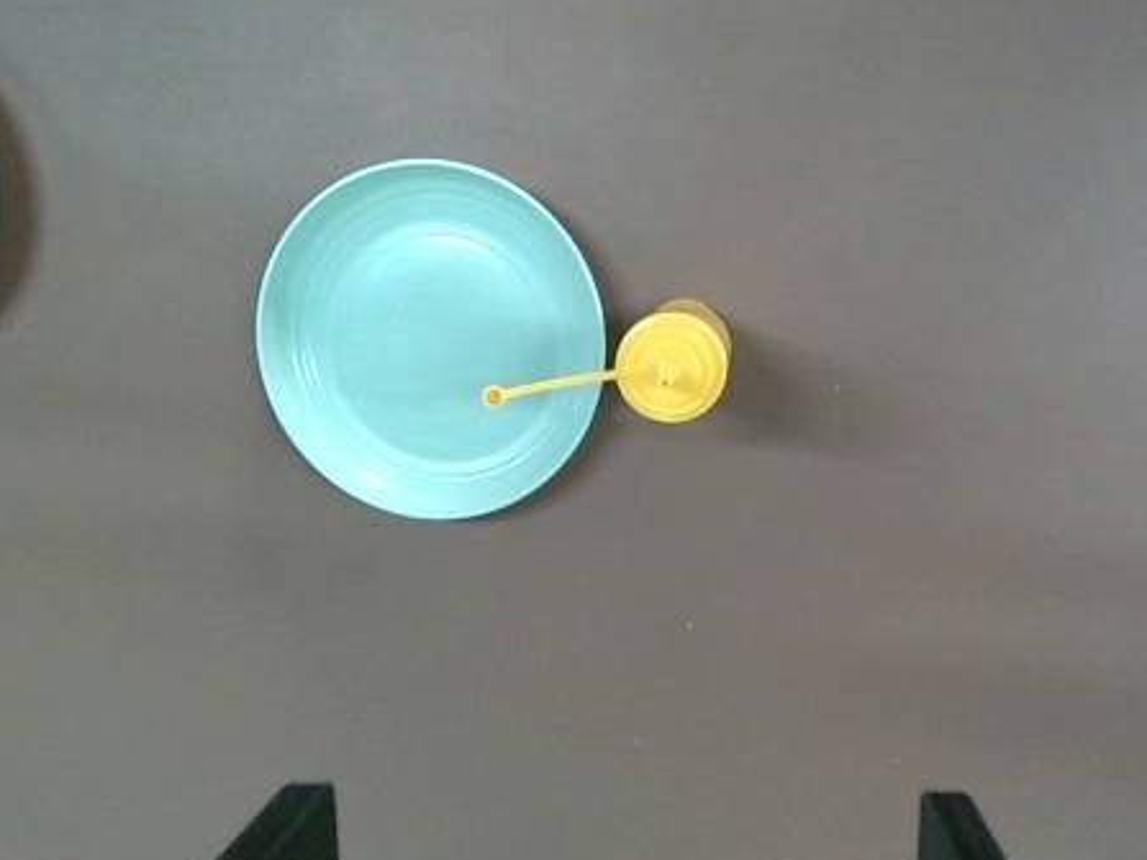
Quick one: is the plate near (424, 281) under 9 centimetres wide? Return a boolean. False
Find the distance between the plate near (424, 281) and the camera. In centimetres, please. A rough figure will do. I'd say 56 centimetres.
